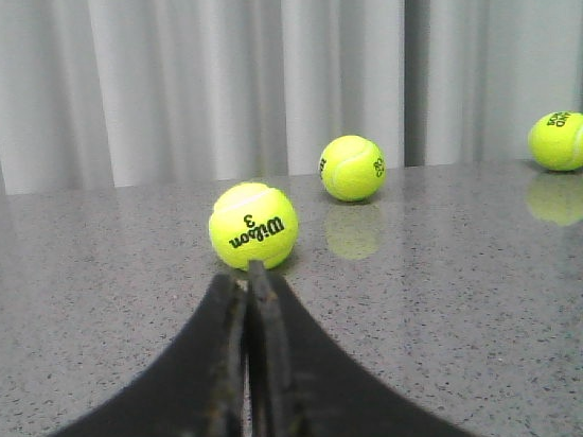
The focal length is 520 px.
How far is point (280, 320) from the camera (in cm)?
9.5
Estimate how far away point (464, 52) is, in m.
0.641
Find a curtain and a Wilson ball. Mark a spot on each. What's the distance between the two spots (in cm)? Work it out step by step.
Curtain: pixel (149, 63), depth ≈ 66.6 cm
Wilson ball: pixel (252, 225), depth ≈ 37.0 cm
Difference across the image ≈ 22.6 cm
Depth difference = 66.6 − 37.0 = 29.6 cm
Straight-line distance = √(difference across the image² + depth difference²) = √(22.6² + 29.6²) = 37.2 cm
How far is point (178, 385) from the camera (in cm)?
7.2
